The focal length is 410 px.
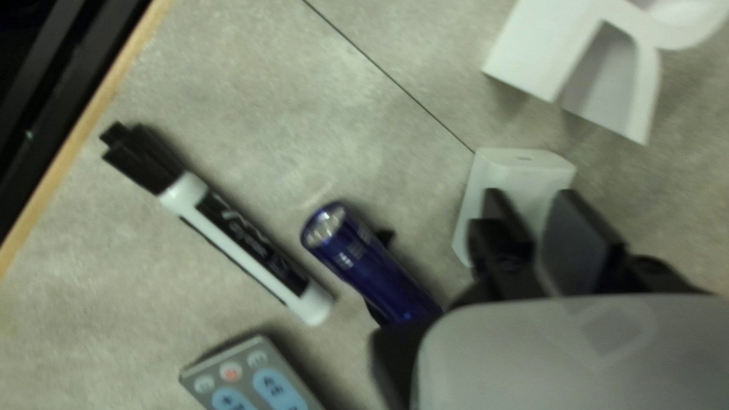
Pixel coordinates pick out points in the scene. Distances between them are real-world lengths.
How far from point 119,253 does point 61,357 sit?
0.07 metres

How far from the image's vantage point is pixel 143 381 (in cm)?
21.6

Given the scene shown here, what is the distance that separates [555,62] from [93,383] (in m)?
0.26

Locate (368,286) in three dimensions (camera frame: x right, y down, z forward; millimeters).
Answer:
(2, 36, 182)

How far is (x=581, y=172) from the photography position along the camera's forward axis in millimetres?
204

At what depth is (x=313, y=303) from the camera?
0.19 metres

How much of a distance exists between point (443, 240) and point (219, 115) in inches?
4.75

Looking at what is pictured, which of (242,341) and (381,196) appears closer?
(381,196)

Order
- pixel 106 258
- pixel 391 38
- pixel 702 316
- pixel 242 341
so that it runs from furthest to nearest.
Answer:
1. pixel 242 341
2. pixel 106 258
3. pixel 391 38
4. pixel 702 316

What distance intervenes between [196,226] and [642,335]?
144 mm

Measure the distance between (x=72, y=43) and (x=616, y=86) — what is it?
19.2 cm

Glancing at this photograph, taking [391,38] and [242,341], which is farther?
[242,341]

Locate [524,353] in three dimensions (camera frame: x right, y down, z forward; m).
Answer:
(0.028, 0.026, 0.071)

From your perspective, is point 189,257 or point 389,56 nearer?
point 389,56

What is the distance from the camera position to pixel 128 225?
0.17m

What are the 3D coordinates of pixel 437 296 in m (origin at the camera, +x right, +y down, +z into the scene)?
(0.040, 0.050, 0.226)

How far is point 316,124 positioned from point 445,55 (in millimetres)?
58

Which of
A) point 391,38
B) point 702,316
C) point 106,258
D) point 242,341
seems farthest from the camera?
point 242,341

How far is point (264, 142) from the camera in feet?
0.55

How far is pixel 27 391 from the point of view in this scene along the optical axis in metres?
0.20

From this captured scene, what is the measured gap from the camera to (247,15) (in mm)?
143

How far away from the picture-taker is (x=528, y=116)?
0.601 feet

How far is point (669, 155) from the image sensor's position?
8.26 inches
